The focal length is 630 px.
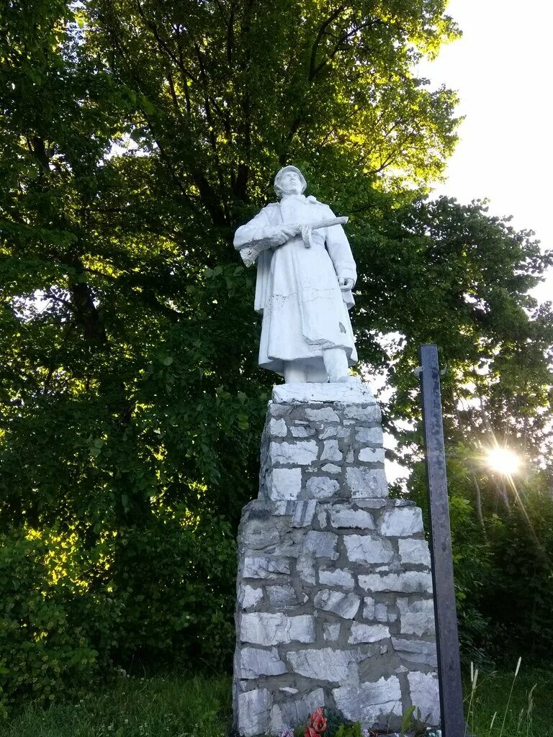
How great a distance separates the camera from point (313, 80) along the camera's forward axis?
377 inches

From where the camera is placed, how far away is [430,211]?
8609mm

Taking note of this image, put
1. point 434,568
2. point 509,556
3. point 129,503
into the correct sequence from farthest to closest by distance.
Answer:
point 509,556 → point 129,503 → point 434,568

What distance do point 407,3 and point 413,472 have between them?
6929 millimetres

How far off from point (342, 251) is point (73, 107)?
3923 millimetres

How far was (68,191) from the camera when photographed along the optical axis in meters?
8.47

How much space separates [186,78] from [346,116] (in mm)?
2513

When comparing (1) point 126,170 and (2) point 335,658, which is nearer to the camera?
(2) point 335,658

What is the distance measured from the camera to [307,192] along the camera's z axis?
26.0 feet

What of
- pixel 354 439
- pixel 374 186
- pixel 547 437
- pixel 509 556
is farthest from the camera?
pixel 547 437

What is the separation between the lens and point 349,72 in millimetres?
9875

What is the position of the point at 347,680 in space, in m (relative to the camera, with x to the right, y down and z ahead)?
(0.40, 1.78, 3.58)

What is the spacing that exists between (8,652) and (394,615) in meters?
2.78

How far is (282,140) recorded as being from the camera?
29.1ft

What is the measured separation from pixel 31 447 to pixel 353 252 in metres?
4.49

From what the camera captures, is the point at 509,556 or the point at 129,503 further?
the point at 509,556

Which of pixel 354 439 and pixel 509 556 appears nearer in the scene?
pixel 354 439

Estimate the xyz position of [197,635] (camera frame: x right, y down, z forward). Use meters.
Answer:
(-0.80, 2.70, 6.36)

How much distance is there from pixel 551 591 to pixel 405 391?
3.10m

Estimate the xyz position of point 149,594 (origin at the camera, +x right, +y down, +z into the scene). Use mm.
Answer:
(-1272, 2266, 6301)

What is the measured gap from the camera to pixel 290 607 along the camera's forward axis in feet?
12.2

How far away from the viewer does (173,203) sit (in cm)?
908

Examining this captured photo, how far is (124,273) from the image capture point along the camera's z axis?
9062 mm
